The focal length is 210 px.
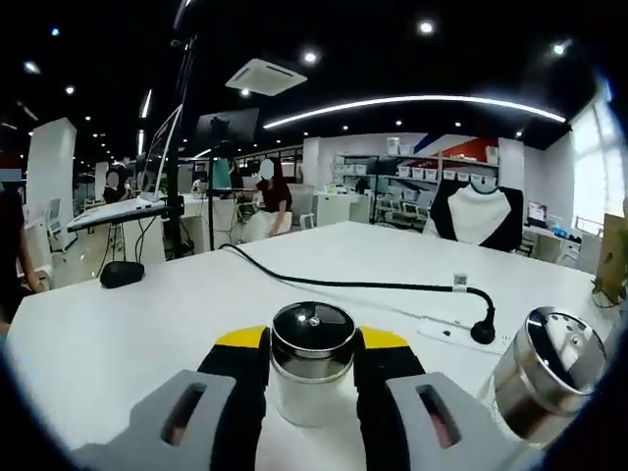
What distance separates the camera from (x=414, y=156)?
13.677ft

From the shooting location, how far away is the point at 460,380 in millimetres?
118

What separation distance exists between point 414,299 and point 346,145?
5.415m

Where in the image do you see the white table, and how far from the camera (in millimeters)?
[147, 323], 178 millimeters

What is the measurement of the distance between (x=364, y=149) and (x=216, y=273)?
5.316 m

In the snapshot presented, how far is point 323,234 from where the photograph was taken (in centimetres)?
66.9

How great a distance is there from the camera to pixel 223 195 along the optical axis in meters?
1.690

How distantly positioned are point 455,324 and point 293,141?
5.858 meters

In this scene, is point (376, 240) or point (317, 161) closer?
point (376, 240)

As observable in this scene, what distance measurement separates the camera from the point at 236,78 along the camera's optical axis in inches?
85.08

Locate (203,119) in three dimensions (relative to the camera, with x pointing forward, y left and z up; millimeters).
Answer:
(1467, 971, 1044)

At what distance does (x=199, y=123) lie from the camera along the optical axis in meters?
1.479

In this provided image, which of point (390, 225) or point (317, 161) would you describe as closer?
point (390, 225)

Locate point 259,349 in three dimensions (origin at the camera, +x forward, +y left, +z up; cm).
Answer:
(8.0, 2.3, -5.1)

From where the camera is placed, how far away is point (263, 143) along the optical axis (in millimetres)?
5408

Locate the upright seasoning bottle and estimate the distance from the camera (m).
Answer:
(312, 368), 0.085 m

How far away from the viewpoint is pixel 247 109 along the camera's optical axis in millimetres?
1534

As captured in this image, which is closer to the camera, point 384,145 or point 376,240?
point 376,240

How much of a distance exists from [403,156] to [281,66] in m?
3.447
